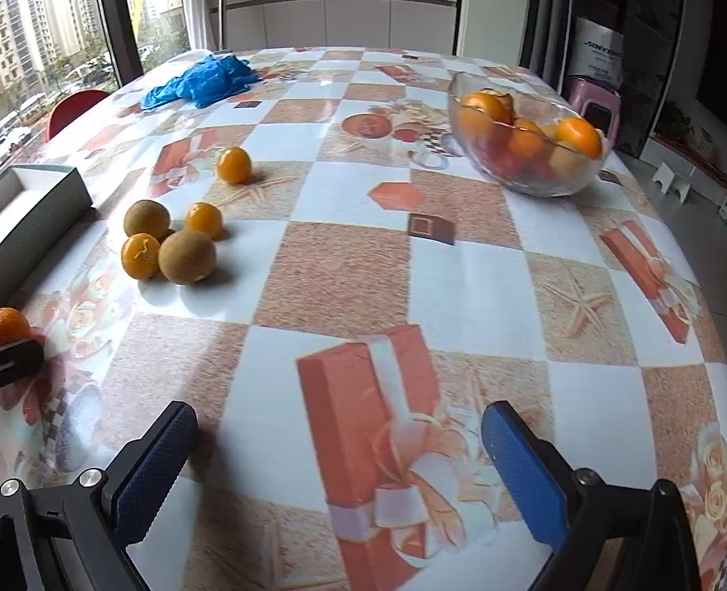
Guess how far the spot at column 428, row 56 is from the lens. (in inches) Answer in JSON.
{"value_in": 18.0}
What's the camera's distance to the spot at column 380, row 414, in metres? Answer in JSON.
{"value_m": 0.115}
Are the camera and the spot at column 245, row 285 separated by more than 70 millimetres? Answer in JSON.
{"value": true}
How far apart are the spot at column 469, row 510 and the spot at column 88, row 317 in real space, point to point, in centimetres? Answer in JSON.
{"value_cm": 19.3}
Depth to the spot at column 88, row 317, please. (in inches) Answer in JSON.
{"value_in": 5.2}
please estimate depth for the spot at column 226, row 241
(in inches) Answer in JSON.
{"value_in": 6.5}
